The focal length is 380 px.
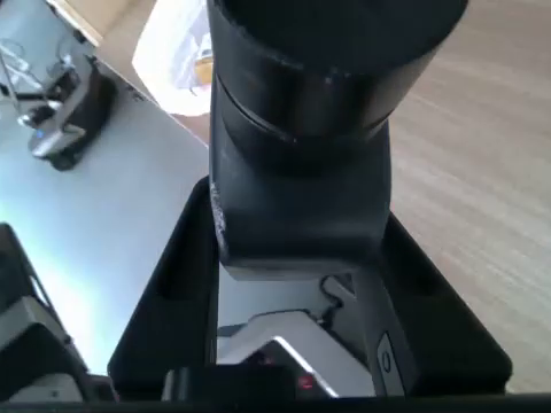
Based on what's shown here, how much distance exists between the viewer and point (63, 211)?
6.625 ft

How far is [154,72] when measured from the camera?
609 millimetres

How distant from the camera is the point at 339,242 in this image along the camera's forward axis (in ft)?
0.28

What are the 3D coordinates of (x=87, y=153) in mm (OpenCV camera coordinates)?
(-1122, -320, 2165)

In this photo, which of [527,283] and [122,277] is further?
[122,277]

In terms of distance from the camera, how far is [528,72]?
1.418 feet

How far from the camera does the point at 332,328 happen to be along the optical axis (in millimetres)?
1127

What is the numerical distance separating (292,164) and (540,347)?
0.36 m

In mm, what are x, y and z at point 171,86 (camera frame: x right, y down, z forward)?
(-174, -201, 616)

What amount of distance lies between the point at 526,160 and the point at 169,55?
0.53 metres

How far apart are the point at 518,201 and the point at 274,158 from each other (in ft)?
1.26

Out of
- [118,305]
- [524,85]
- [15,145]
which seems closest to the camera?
[524,85]

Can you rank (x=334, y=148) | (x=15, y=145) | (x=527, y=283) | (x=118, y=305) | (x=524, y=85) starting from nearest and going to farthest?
(x=334, y=148), (x=527, y=283), (x=524, y=85), (x=118, y=305), (x=15, y=145)

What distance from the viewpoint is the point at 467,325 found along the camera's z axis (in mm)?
79

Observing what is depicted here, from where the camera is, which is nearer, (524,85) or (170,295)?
(170,295)

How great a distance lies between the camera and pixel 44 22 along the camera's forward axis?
9.951ft

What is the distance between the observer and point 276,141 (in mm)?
68

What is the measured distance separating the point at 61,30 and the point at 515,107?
10.940 ft

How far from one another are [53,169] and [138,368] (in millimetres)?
2591

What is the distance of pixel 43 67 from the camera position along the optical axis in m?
2.67

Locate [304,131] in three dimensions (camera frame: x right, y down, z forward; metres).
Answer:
(0.005, -0.013, 0.063)

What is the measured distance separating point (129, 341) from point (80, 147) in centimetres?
233.0

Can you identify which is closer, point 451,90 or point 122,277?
point 451,90
